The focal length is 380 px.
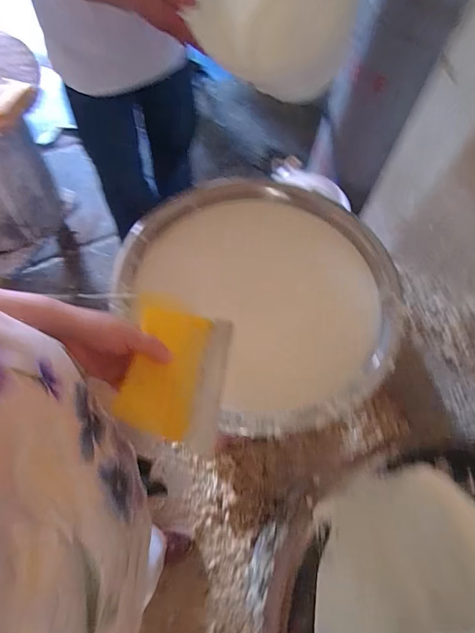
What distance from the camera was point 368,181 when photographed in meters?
1.395

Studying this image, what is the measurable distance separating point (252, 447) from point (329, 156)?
3.569 ft

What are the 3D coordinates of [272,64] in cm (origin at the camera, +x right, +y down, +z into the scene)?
(10.8, -77.6, 116.6)

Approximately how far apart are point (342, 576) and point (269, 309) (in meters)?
0.502

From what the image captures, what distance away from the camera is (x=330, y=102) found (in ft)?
4.122

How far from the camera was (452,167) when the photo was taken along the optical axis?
0.824 m

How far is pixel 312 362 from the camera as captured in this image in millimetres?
784

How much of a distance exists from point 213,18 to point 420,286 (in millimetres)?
969

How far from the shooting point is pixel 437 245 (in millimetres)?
940

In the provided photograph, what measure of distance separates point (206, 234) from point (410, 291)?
0.603m

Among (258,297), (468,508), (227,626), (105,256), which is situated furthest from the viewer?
(105,256)

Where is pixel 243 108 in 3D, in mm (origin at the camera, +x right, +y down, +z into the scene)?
(33, -1082, 1972)

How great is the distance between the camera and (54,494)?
246mm

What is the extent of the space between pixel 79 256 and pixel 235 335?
1.118 meters

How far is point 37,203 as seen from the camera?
4.541ft

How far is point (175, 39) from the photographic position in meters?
0.782

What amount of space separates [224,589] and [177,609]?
0.138 metres

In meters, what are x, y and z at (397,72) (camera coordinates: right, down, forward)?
(0.446, -0.679, 1.054)

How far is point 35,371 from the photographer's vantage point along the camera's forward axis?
10.81 inches

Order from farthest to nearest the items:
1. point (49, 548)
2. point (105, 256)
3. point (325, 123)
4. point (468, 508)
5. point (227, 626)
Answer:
1. point (105, 256)
2. point (325, 123)
3. point (227, 626)
4. point (468, 508)
5. point (49, 548)

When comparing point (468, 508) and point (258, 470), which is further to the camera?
point (258, 470)

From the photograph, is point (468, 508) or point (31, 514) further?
point (468, 508)

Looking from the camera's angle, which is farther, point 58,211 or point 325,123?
point 58,211
